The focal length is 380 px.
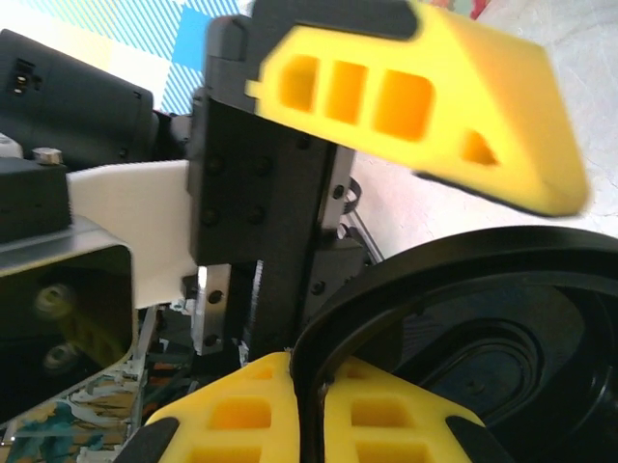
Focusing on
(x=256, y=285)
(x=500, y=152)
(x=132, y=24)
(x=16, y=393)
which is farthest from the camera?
(x=132, y=24)

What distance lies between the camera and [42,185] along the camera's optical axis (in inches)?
3.43

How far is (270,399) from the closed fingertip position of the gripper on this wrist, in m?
0.025

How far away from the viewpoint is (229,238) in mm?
121

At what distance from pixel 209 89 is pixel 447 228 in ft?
1.362

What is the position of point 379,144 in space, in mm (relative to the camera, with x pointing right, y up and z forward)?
(13, 16, 68)

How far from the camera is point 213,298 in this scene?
13.6cm

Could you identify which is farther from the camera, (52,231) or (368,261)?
(368,261)

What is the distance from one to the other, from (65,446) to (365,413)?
4355mm

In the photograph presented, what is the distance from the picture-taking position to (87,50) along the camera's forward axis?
0.580 metres

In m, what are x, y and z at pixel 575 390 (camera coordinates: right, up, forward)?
(0.091, -0.053, 0.127)

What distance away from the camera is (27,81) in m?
0.140

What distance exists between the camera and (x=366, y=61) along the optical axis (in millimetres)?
67

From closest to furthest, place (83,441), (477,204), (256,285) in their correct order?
(256,285), (477,204), (83,441)

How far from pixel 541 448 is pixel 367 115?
13.7 cm

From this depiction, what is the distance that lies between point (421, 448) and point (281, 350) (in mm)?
104

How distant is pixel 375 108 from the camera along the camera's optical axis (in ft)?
0.220

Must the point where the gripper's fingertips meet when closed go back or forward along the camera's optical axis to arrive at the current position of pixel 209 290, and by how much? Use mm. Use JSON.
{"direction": "forward", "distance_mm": 40}

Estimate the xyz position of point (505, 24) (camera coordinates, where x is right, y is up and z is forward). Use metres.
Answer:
(0.235, 0.244, 0.440)

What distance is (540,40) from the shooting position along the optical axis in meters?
0.395

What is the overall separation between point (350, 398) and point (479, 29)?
68mm

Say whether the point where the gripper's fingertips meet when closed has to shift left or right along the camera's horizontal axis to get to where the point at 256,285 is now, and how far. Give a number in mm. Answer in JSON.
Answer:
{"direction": "left", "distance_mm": 19}

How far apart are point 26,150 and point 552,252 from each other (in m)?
0.169

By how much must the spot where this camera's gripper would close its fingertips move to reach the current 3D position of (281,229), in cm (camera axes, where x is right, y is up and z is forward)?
(-0.9, 3.6, 3.7)

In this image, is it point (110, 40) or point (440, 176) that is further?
point (110, 40)

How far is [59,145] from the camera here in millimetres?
147

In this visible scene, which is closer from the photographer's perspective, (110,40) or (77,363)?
(77,363)
